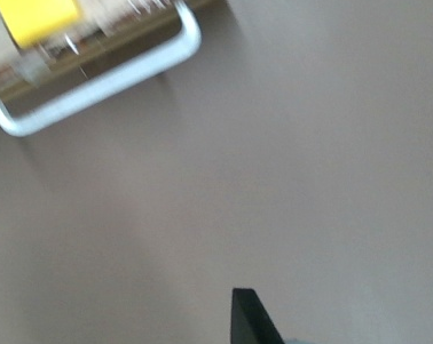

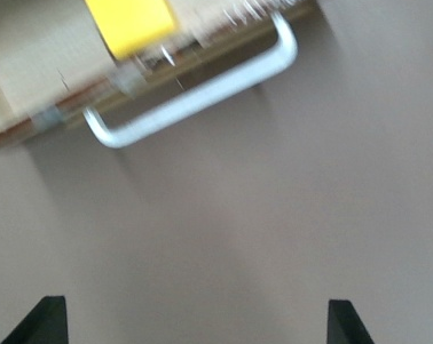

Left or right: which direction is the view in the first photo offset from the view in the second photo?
Right.
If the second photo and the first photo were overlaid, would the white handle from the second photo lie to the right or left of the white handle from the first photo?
Right.
